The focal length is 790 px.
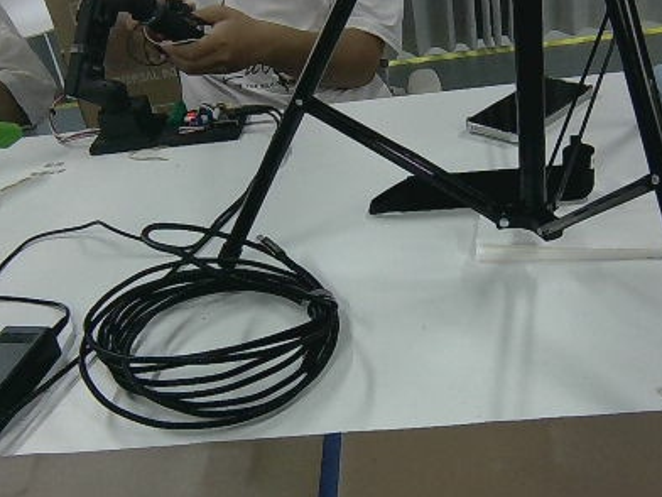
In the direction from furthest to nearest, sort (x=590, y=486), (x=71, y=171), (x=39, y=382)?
(x=71, y=171) → (x=39, y=382) → (x=590, y=486)

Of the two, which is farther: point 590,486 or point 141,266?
point 141,266

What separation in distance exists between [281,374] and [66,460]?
18.2 cm

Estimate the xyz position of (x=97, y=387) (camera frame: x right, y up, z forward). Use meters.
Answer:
(-0.171, -0.102, 0.584)

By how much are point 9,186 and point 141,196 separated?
202mm

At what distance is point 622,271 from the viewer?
650mm

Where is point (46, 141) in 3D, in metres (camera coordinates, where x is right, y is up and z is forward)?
(-0.393, 0.148, 1.119)

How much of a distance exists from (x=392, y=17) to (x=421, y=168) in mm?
801

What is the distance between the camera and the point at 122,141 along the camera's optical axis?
104.7 centimetres

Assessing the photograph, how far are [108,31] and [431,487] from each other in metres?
0.882

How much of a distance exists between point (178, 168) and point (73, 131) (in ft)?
0.894

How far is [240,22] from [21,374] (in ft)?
2.539

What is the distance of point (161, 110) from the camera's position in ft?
3.609

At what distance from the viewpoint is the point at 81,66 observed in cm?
106.5

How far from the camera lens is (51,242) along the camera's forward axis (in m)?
0.861

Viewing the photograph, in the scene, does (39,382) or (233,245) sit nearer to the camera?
(39,382)

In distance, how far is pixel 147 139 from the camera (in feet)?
3.407

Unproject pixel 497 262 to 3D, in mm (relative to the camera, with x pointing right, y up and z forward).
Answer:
(148, -13, 694)

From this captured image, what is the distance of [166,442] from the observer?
1.871 ft

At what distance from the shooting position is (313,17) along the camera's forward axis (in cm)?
137.7

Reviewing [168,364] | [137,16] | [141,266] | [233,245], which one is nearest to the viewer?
[168,364]

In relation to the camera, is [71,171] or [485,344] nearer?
[485,344]

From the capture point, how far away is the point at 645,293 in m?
0.621
